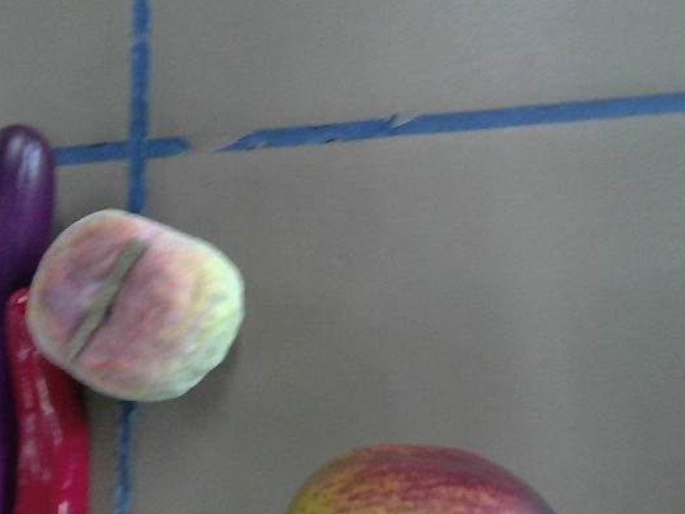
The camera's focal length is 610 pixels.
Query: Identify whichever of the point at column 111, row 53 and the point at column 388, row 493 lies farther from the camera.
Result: The point at column 111, row 53.
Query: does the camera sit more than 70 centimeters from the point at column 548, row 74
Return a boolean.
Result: False
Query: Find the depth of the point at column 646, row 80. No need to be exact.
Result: 29 centimeters.
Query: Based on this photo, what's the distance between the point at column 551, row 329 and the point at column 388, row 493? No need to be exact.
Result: 16 centimeters.
